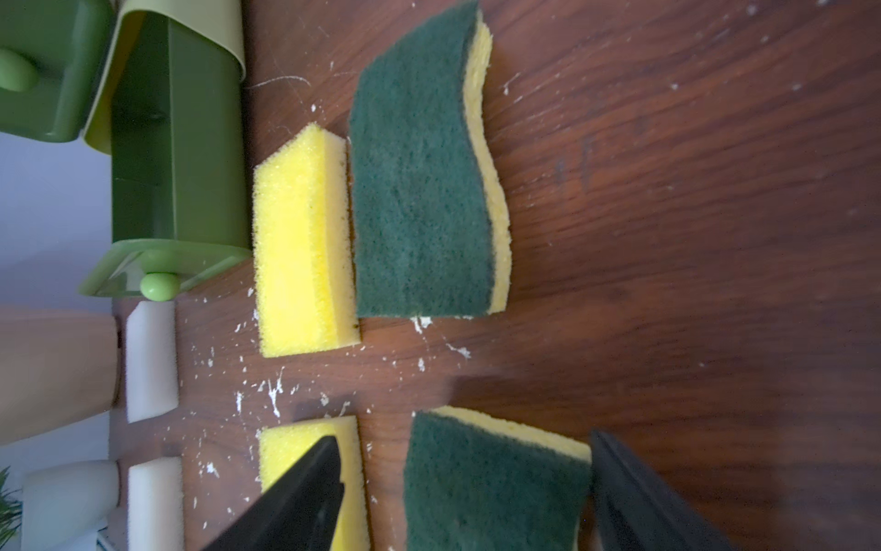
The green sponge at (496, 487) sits 1.8 cm from the gripper's fingertips.
